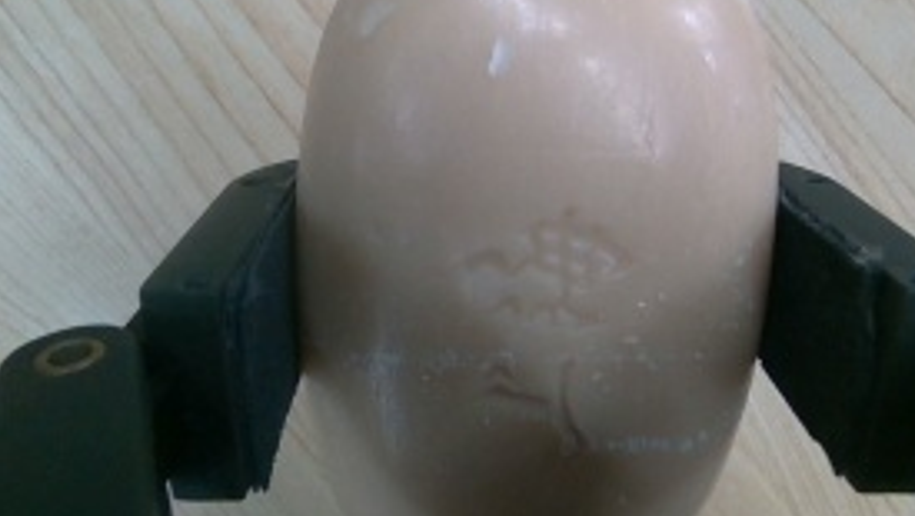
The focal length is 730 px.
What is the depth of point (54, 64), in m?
0.157
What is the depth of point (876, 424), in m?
0.073
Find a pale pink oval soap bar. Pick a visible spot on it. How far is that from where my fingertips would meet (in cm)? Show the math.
Where the fingertips would meet: at (541, 231), depth: about 11.2 cm
Pale pink oval soap bar: at (537, 158), depth: about 7.3 cm
Ahead = object depth - fingertip depth = 7.3 - 11.2 = -3.9 cm
Right of the fingertips: about -0.4 cm
Down from the fingertips: about -1.0 cm
Straight-line distance = sqrt(ahead^2 + right^2 + down^2) = sqrt((-3.9)^2 + (-0.4)^2 + (-1.0)^2) = 4.0 cm
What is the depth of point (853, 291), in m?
0.074
